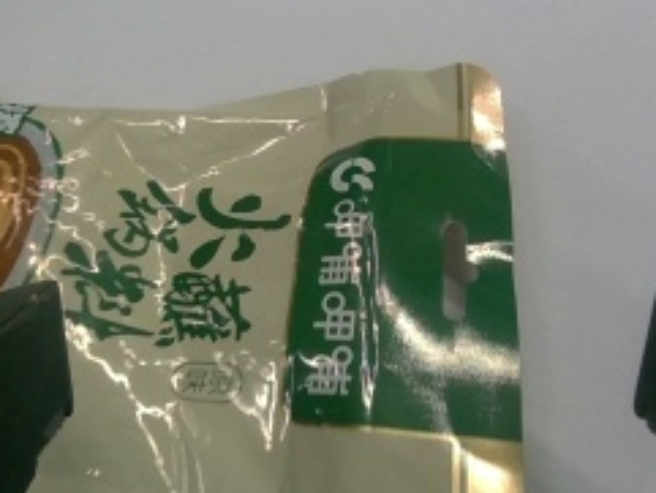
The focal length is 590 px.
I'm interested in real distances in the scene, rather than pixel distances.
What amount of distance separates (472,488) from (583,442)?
0.040 metres

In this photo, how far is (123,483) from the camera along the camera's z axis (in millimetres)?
123

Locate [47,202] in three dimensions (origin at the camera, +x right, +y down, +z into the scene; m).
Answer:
(-0.072, -0.011, 0.149)

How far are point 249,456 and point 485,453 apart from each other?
0.048 metres

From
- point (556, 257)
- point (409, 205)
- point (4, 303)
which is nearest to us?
point (4, 303)

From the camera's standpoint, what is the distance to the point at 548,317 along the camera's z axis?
0.150m

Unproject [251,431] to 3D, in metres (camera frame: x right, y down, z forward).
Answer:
(-0.016, 0.040, 0.125)

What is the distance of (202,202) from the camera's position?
0.501 ft

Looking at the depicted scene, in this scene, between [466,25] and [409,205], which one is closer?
[409,205]

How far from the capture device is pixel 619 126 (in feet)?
0.596

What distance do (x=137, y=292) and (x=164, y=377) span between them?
23 mm

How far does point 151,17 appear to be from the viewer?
223 millimetres

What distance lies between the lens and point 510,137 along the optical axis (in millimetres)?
181

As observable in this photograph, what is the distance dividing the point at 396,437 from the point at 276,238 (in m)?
0.055

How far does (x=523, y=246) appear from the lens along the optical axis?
0.161 m

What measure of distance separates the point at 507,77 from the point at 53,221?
144mm

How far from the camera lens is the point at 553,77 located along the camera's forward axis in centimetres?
19.4

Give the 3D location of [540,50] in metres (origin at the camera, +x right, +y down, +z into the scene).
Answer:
(0.070, -0.065, 0.201)

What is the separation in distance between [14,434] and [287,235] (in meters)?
0.082

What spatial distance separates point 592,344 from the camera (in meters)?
0.147

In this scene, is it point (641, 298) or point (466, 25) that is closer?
point (641, 298)

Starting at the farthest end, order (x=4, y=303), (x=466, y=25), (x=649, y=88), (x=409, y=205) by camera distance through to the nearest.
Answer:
1. (x=466, y=25)
2. (x=649, y=88)
3. (x=409, y=205)
4. (x=4, y=303)

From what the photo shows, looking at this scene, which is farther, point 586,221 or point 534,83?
point 534,83
